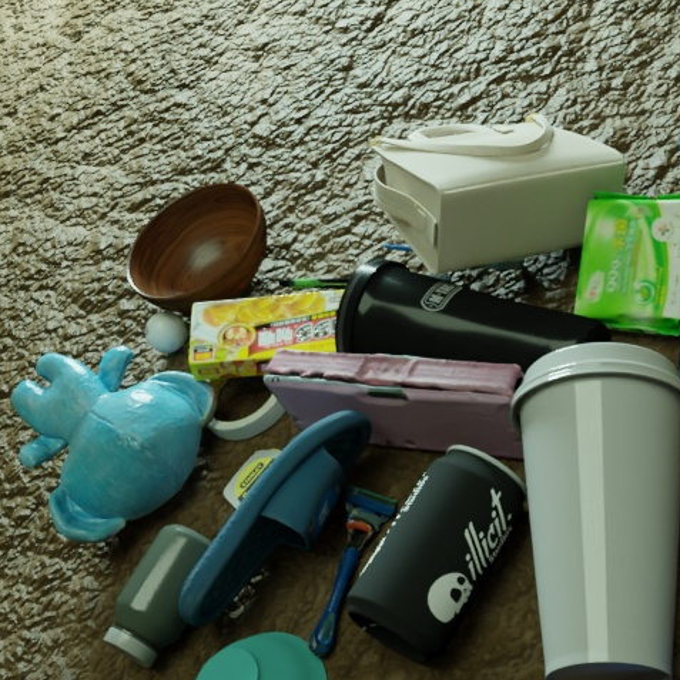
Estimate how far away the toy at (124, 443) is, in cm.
116.2
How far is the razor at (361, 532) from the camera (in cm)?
102.2
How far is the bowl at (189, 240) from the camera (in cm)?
127.2
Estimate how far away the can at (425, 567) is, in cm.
95.7
